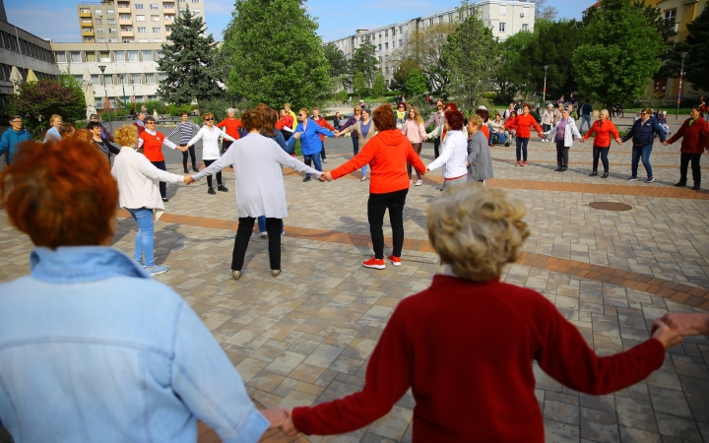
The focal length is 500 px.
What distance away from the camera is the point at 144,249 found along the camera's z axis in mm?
6445

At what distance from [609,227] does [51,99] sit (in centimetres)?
2973

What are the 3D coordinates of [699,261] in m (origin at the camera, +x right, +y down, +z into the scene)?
(4.48, 0.52, 6.49)

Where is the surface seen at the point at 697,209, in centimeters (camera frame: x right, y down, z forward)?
(644, -23, 938)

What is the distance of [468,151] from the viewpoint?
8219mm

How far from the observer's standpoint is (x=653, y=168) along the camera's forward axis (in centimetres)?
1437

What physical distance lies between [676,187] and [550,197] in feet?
10.6

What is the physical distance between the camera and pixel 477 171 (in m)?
8.01

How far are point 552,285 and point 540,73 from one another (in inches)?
2291

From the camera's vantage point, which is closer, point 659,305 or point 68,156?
point 68,156

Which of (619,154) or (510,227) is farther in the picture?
(619,154)

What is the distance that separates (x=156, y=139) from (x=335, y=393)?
8869 millimetres

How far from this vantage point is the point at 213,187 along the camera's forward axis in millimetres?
13234

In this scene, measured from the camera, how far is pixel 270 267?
657cm

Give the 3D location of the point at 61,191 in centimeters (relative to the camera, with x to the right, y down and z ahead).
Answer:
(-78, -8, 134)

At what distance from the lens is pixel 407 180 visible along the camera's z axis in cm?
621

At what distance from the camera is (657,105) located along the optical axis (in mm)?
36875

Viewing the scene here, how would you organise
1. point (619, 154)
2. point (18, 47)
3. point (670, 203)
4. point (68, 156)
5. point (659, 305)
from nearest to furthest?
point (68, 156), point (659, 305), point (670, 203), point (619, 154), point (18, 47)

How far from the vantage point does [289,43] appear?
2866cm

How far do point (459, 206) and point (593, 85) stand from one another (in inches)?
1192

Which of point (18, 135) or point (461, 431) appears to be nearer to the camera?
point (461, 431)

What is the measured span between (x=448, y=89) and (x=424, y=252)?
18417 millimetres

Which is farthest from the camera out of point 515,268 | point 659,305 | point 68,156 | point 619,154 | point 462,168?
point 619,154
